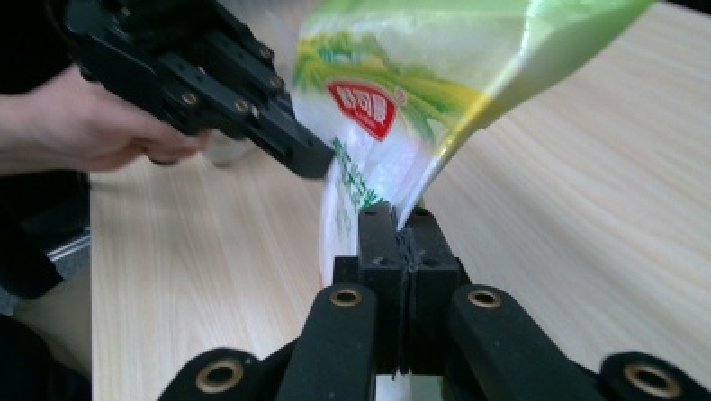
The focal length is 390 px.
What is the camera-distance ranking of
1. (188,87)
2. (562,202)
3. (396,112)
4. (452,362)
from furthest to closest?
(562,202), (188,87), (396,112), (452,362)

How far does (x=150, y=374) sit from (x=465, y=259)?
0.719 feet

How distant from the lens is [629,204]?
0.863 ft

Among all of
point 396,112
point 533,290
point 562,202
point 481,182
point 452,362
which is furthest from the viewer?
point 481,182

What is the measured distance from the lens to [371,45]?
0.112 metres

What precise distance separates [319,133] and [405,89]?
0.086 m

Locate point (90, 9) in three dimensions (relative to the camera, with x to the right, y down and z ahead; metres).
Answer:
(-0.119, -0.086, 0.175)

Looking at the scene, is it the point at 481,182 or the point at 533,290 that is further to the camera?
the point at 481,182

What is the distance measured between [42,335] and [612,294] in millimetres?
495

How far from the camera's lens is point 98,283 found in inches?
12.15

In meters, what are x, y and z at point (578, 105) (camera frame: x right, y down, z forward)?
(0.189, -0.081, 0.333)

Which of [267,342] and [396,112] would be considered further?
[267,342]

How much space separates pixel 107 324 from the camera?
0.282 meters

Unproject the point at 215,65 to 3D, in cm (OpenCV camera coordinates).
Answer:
(-7.5, -7.2, 20.9)

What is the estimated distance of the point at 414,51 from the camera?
0.094 meters

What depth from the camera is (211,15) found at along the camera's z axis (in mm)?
210

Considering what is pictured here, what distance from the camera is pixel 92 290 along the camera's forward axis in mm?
305

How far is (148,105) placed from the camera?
184 mm

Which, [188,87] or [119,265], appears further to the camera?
[119,265]

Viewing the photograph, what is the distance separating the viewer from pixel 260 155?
1.223 feet

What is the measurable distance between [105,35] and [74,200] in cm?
127.1

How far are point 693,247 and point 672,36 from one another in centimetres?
24.1

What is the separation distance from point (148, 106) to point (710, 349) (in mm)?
306
